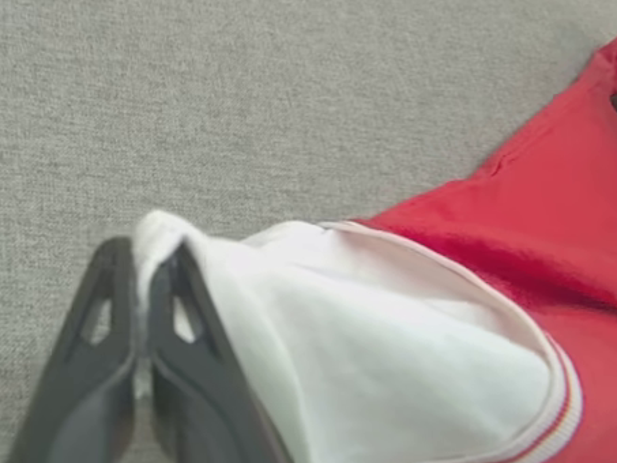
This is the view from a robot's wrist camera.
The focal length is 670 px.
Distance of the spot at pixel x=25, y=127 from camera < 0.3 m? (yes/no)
yes
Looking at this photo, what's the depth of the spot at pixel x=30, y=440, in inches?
about 2.5 in
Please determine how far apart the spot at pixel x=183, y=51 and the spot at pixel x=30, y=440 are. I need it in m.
about 0.192 m
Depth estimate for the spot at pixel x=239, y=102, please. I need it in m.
about 0.238 m
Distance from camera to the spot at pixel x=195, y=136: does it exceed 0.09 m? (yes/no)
yes
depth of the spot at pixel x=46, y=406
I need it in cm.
about 6.8 cm
